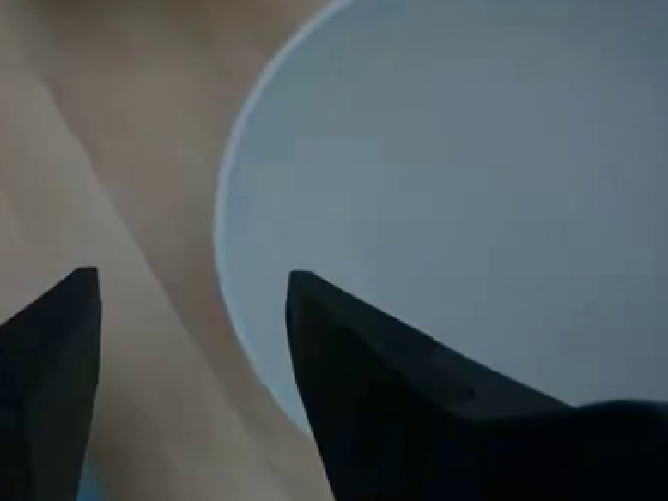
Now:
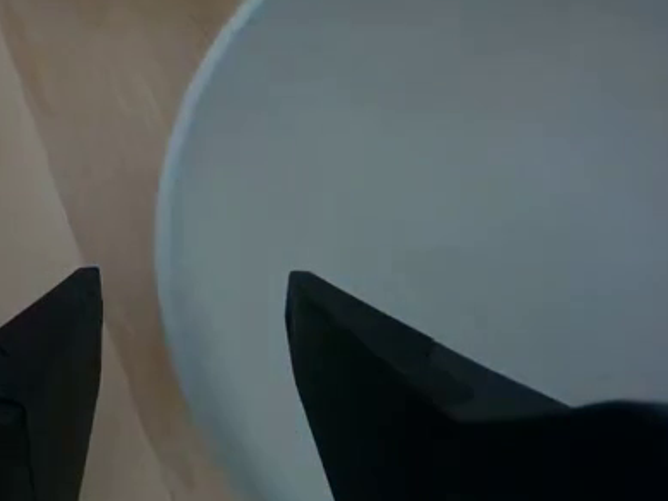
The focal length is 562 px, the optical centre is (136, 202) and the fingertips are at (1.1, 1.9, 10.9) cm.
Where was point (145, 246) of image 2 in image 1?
[208, 267]
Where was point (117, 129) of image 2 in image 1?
[170, 176]
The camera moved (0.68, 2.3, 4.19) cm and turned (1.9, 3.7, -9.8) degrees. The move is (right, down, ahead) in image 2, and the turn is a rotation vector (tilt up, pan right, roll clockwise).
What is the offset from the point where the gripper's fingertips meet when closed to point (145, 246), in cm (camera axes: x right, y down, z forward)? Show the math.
Same point in image 1: (208, 267)
Lens distortion: small
Without the rotation = (208, 267) rotated by (-1.9, -3.7, 9.8) degrees = (158, 294)
Parallax in y = 294 - 246 = 48 px
Pixels from centre = 294 - 202 = 92 px
Depth = (focal length * move down - pixels from centre * move ahead) / parallax = (562 * 2.3 - 92 * 4.19) / 48 = (1292.6 - 385.48) / 48 = 907.12 / 48 = 18.9 cm
Right of the camera = (x - centre x) * depth / focal length = (145 - 136) * 18.9 / 562 = 0.3 cm
Down from the camera = (y - centre y) * depth / focal length = (246 - 202) * 18.9 / 562 = 1.5 cm
Offset = (right, down, depth) - fingertips = (0.3, 1.5, 18.9) - (1.1, 1.9, 10.9) = (-0.8, -0.4, 8.0) cm
Between the fingers? no
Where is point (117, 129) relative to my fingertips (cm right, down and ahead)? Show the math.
Same point in image 1: (170, 176)
Lens distortion: small
Without the rotation = (170, 176) rotated by (-1.9, -3.7, 9.8) degrees = (136, 198)
Parallax in y = 198 - 129 = 69 px
Pixels from centre = 198 - 202 = -4 px
Depth = (focal length * move down - pixels from centre * move ahead) / parallax = (562 * 2.3 - (-4) * 4.19) / 69 = (1292.6 - (-16.76)) / 69 = 1309.36 / 69 = 19.0 cm
Right of the camera = (x - centre x) * depth / focal length = (117 - 136) * 19.0 / 562 = -0.6 cm
Down from the camera = (y - centre y) * depth / focal length = (129 - 202) * 19.0 / 562 = -2.5 cm
Offset = (right, down, depth) - fingertips = (-0.6, -2.5, 19.0) - (1.1, 1.9, 10.9) = (-1.7, -4.4, 8.1) cm
Between the fingers? no
